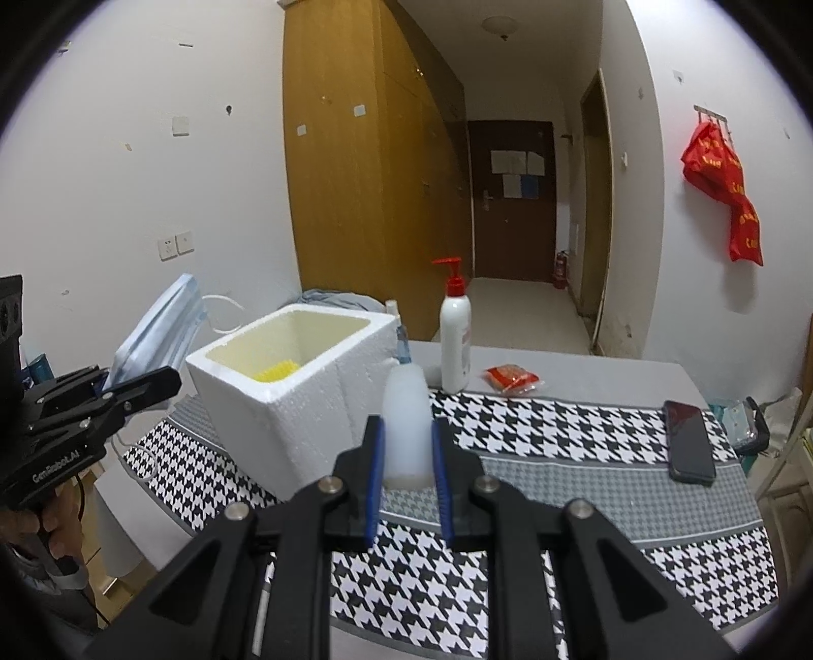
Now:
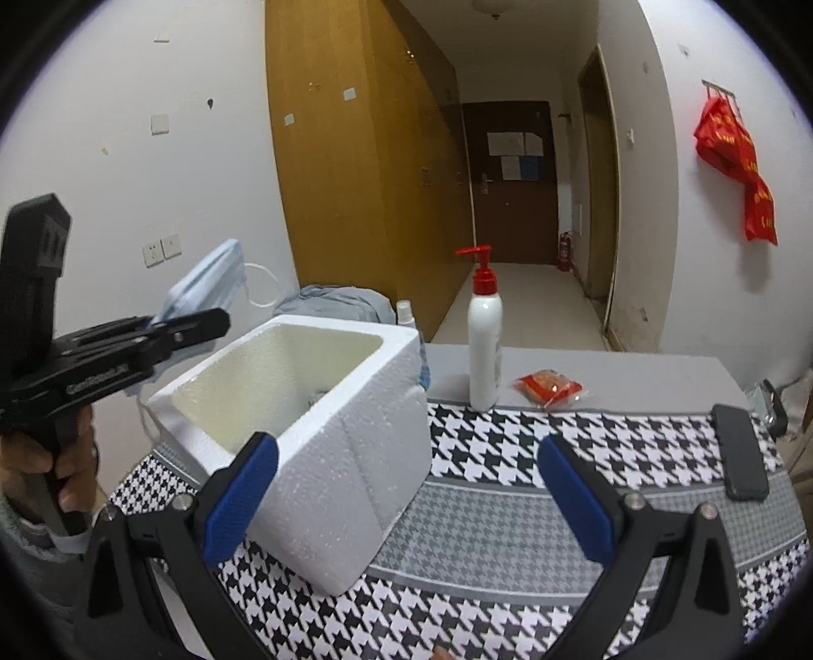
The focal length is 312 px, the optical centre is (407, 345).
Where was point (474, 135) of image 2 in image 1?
[478, 152]
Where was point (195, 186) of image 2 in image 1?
[210, 188]
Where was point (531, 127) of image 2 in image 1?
[534, 147]
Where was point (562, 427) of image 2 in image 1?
[518, 409]
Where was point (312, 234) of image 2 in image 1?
[316, 240]
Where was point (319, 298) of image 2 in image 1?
[319, 302]
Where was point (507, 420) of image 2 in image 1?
[471, 401]
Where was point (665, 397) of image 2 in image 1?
[618, 392]
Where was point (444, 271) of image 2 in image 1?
[441, 283]
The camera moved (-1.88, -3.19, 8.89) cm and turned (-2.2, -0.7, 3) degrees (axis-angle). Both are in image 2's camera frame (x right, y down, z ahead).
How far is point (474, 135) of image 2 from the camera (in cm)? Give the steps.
Same point in image 1: (478, 152)
Lens distortion: too large to triangulate
Depth ≈ 301.0 cm
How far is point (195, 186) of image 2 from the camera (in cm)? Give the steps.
Same point in image 1: (210, 188)
Lens distortion: too large to triangulate
Depth ≈ 94.3 cm
